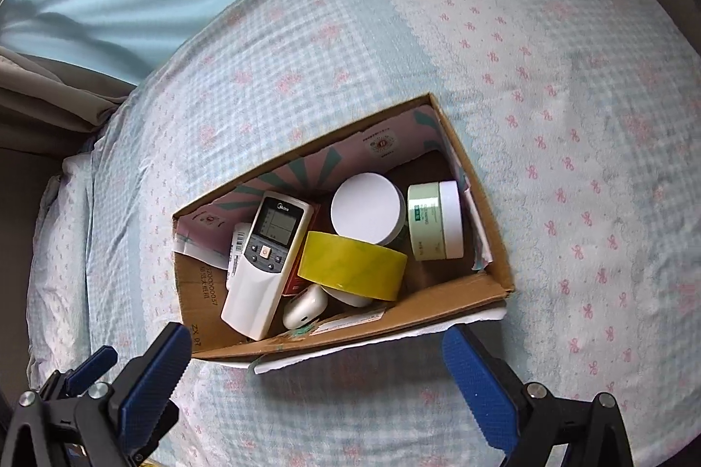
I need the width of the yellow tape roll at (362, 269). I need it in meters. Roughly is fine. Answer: 0.04 meters.
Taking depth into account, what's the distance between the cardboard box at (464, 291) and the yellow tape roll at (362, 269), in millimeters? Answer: 84 millimeters.
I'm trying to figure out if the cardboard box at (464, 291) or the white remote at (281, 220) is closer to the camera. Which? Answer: The cardboard box.
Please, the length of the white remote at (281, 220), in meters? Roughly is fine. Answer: 0.16 meters.
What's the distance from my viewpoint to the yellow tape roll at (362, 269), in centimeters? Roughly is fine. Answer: 23 centimeters.
